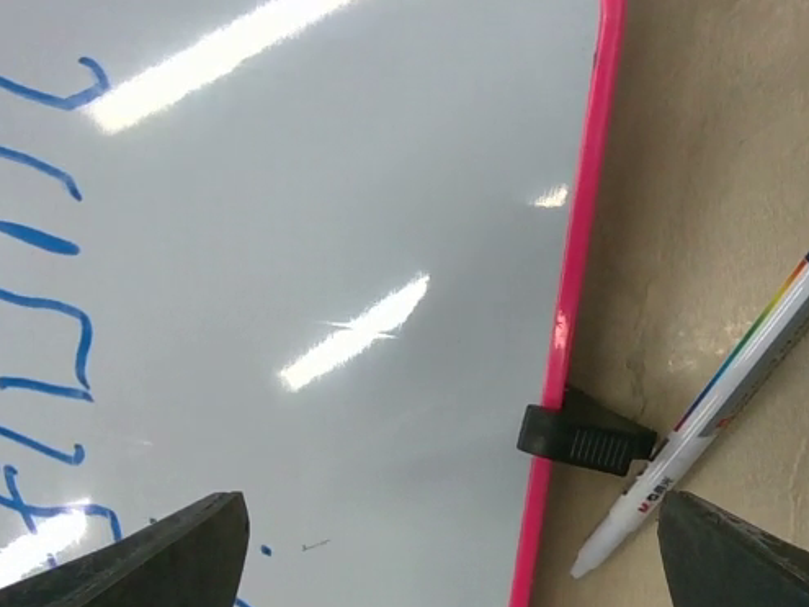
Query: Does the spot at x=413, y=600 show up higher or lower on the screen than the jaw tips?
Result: Lower.
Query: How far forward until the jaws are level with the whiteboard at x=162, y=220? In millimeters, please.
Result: 88 mm.
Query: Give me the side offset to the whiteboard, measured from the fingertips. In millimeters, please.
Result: Left by 81 mm.
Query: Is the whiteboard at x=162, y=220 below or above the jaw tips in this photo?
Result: Above.
